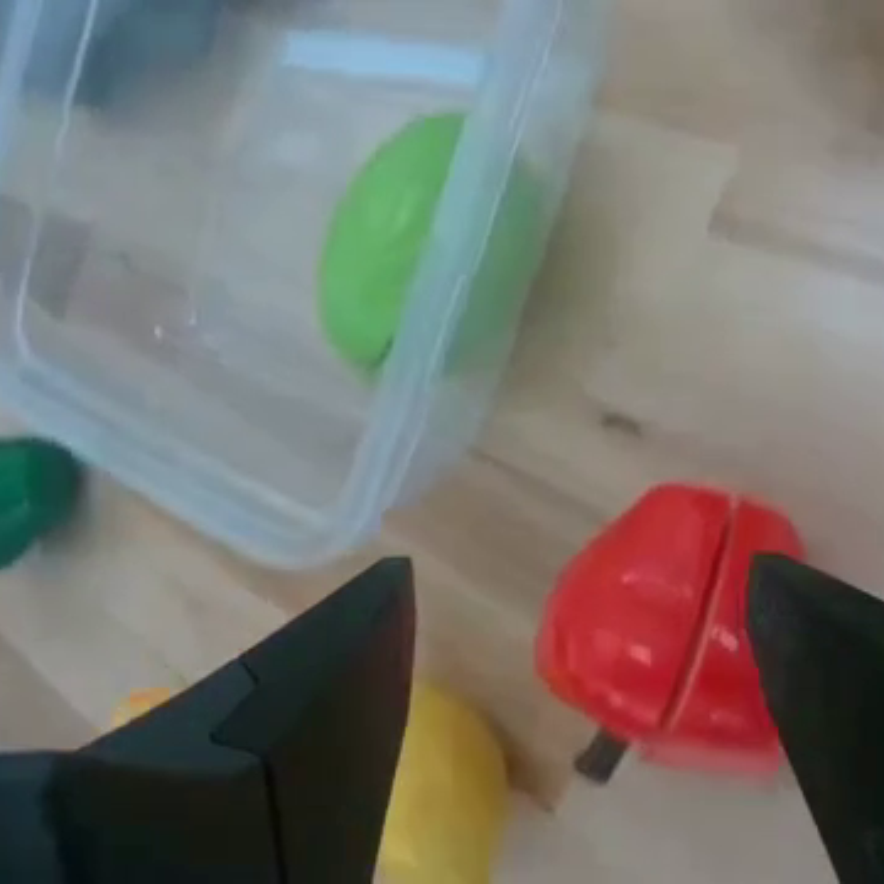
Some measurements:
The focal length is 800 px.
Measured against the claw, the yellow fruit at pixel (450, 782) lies left.
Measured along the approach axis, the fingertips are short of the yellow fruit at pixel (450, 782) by 55 millimeters.
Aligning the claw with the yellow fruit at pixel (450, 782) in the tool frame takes 24 millimeters to the left and 86 millimeters down.
